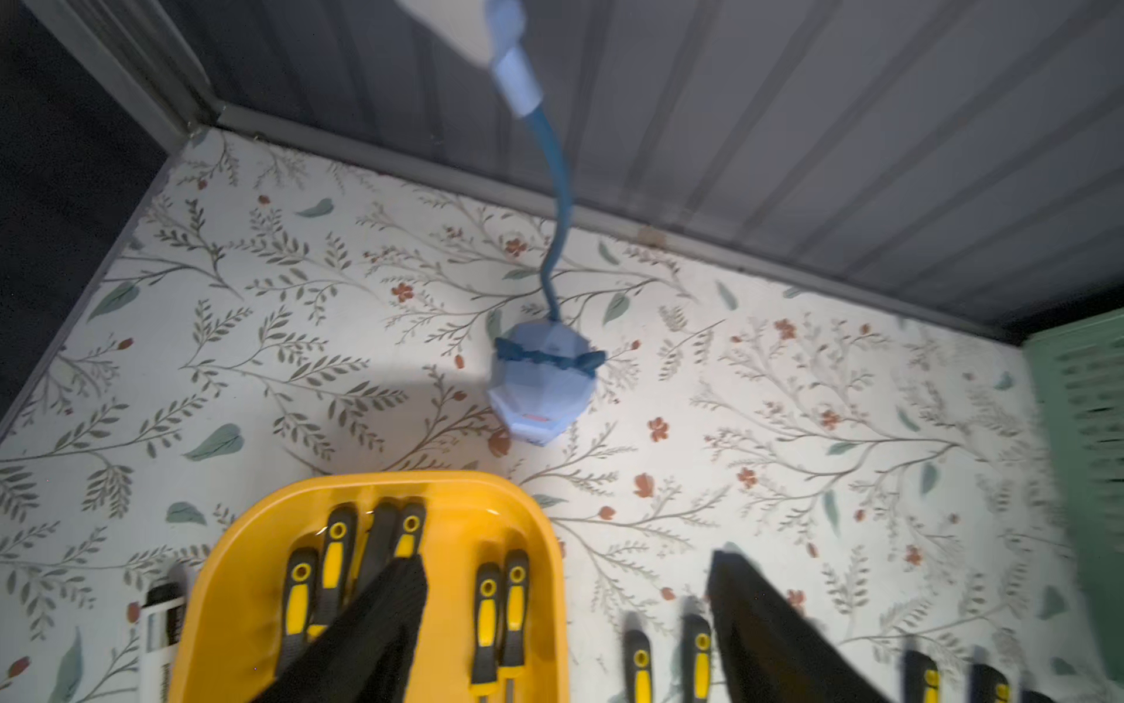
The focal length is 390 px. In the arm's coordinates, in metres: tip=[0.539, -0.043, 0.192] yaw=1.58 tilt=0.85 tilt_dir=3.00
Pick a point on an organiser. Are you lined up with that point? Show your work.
Organiser: at (486, 518)
Going straight down, the gripper lands at: (518, 537)
Gap right in the image: about -0.021 m
Gap up in the image: about 0.011 m
Image right, in the arm's axes = (cos(yaw), sin(yaw)) = (cos(1.58), sin(1.58)) = (-0.009, 1.000)
Image up, in the arm's axes = (-sin(yaw), cos(yaw)) = (-1.000, -0.009)
Move = gap right * image right + gap up * image up = -0.021 * (-0.009, 1.000) + 0.011 * (-1.000, -0.009) = (-0.011, -0.021) m
Goal = tip + move = (0.539, -0.043) + (-0.011, -0.021) = (0.528, -0.064) m
Distance to move = sqrt((-0.011)^2 + (-0.021)^2) = 0.024 m
Lined up (within 0.02 m)? 0.024 >= 0.02, so no
